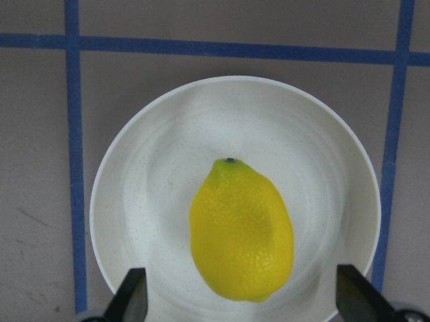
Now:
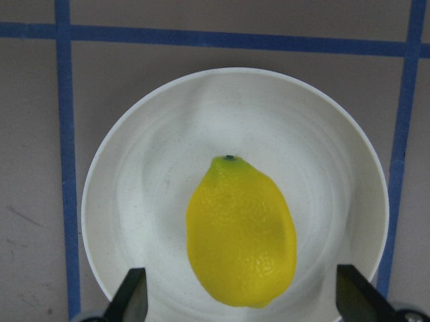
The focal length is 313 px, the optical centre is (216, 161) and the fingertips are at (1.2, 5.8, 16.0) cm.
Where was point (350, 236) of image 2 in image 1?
[345, 234]
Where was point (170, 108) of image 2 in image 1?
[174, 114]
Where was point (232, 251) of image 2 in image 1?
[233, 247]
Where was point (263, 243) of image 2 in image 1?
[262, 239]
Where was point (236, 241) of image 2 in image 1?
[237, 238]
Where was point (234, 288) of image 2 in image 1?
[235, 283]
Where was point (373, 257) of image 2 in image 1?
[367, 254]
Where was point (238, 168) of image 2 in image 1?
[238, 169]
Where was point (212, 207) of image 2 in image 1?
[214, 207]
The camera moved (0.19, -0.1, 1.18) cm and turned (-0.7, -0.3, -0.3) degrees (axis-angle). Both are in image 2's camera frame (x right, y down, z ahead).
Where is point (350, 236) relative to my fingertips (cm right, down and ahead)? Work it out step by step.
In image 1: (345, 234)
Lens distortion: small
Without the rotation = (345, 234) rotated by (0.7, 0.3, 0.3) degrees = (346, 231)
Shift in y = 231 - 236 = -5 px, too small to triangulate
Depth by eye ≈ 22.1 cm
Right of the camera = (x - centre x) × depth / focal length = (350 - 216) × 22.1 / 313 = 9.5 cm
Down from the camera = (y - centre y) × depth / focal length = (236 - 161) × 22.1 / 313 = 5.3 cm
From the fingertips = (right, down, depth) - fingertips = (9.5, 5.3, 22.1) - (1.2, 5.8, 16.0) = (8.3, -0.5, 6.1) cm
Would closing now pinch that exact spot? no
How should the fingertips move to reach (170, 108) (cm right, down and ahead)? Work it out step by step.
In image 1: (174, 114)
Lens distortion: small
Without the rotation = (174, 114) rotated by (0.7, 0.3, 0.3) degrees = (176, 110)
Shift in x = 176 - 170 = 6 px, too small to triangulate
Depth by eye ≈ 20.2 cm
Right of the camera = (x - centre x) × depth / focal length = (170 - 216) × 20.2 / 313 = -3.0 cm
Down from the camera = (y - centre y) × depth / focal length = (108 - 161) × 20.2 / 313 = -3.4 cm
From the fingertips = (right, down, depth) - fingertips = (-3.0, -3.4, 20.2) - (1.2, 5.8, 16.0) = (-4.2, -9.2, 4.2) cm
Would closing now pinch that exact spot? no
